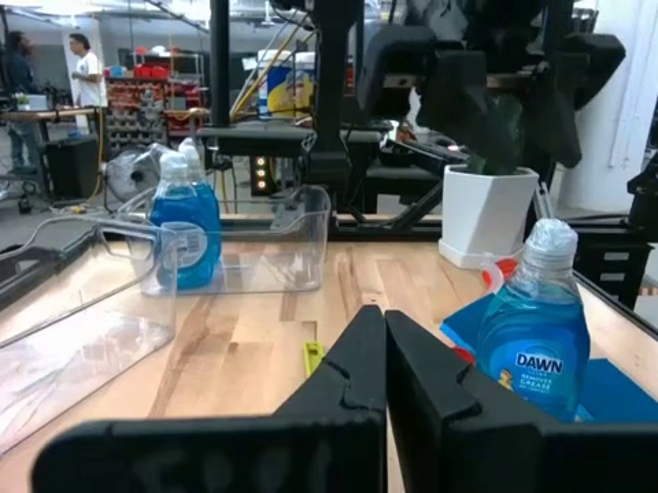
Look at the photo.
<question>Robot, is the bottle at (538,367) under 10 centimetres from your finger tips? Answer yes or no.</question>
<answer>No</answer>
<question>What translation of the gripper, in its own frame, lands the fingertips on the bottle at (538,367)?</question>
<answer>Right: 11.2 centimetres, down: 11.3 centimetres, forward: 14.6 centimetres</answer>
